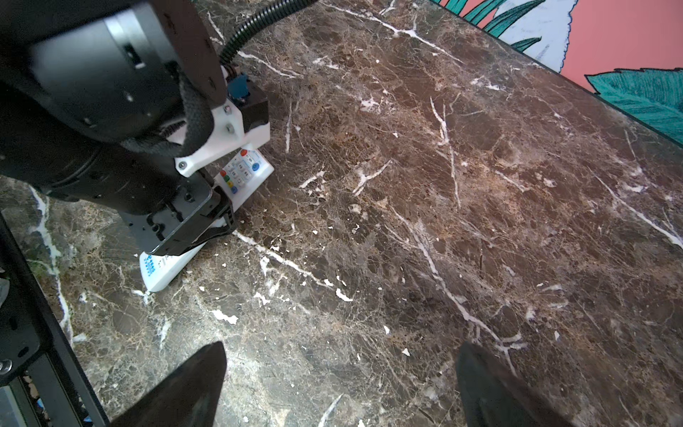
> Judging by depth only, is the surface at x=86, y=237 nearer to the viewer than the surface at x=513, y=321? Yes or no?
No
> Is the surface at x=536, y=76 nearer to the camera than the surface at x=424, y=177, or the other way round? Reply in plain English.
When the surface at x=424, y=177 and the surface at x=536, y=76 are compared by distance to the camera, the closer is the surface at x=424, y=177.
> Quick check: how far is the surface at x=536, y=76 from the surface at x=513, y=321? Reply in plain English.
The segment joining the surface at x=536, y=76 and the surface at x=513, y=321 has a length of 0.352 m.
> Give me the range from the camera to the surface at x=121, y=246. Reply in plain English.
In camera coordinates, the surface at x=121, y=246 has a depth of 0.300 m.
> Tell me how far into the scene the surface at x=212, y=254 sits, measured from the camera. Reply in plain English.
The estimated depth of the surface at x=212, y=254 from the camera is 0.294 m.
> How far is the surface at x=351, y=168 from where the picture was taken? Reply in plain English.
The distance between the lens and the surface at x=351, y=168 is 0.328 m.
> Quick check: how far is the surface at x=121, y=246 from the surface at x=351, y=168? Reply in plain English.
From the surface at x=121, y=246 to the surface at x=351, y=168 it is 0.307 m.
